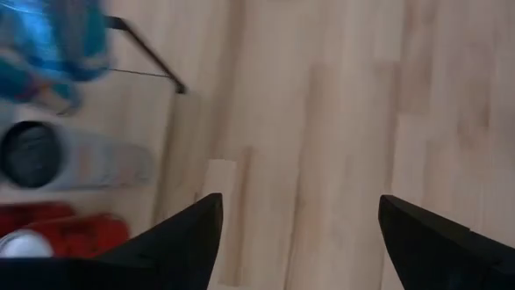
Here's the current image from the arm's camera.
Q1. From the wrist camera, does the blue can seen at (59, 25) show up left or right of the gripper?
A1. Left

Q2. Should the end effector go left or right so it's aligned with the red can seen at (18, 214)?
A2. Left

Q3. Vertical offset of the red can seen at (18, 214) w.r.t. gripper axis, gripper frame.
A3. 9.2 cm down

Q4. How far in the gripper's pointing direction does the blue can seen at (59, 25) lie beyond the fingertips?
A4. 8.4 cm

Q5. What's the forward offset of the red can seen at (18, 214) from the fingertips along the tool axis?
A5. 14.9 cm

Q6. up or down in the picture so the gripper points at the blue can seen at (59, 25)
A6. Up

